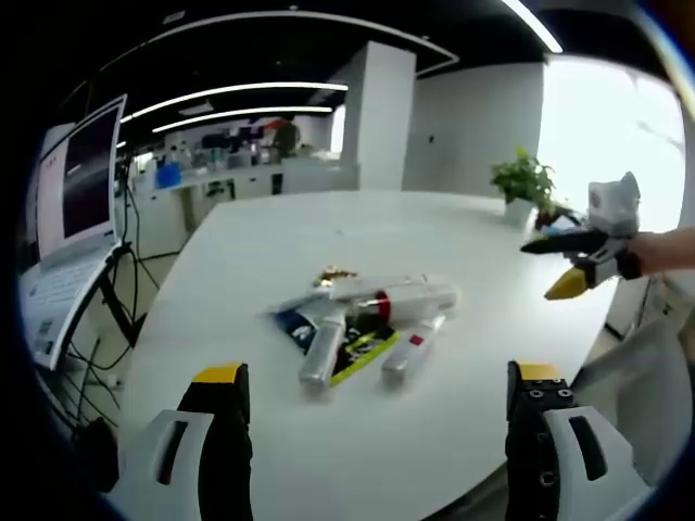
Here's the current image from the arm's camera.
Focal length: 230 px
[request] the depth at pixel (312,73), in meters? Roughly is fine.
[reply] roughly 3.1 metres
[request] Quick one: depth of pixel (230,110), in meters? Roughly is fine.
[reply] roughly 3.5 metres
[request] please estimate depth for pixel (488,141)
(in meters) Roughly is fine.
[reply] roughly 2.1 metres
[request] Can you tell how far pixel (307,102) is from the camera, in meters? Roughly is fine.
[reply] roughly 4.2 metres
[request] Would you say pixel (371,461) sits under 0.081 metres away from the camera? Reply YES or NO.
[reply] NO
